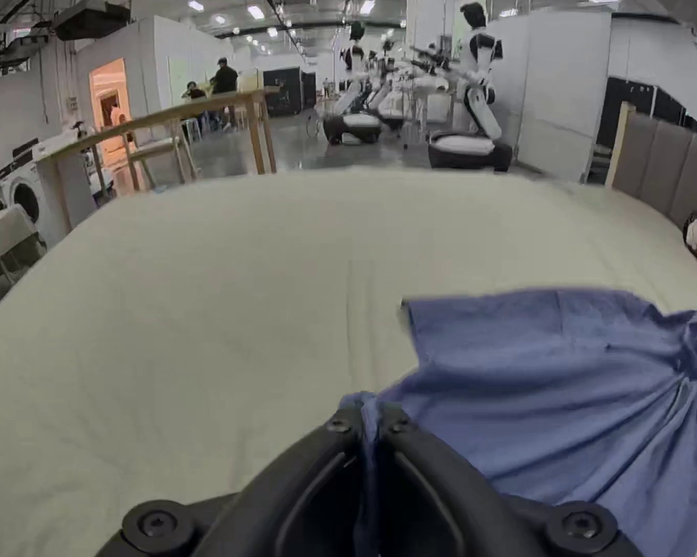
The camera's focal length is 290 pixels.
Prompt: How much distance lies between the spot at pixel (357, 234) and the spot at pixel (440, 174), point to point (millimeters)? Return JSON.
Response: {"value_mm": 504}

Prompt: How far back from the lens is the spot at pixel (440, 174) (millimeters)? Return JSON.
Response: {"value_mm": 865}

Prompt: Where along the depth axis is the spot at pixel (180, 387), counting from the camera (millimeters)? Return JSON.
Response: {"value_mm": 266}

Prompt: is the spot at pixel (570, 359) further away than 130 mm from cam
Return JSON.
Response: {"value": true}

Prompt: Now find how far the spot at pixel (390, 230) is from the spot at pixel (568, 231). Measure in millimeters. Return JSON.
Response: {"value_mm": 418}

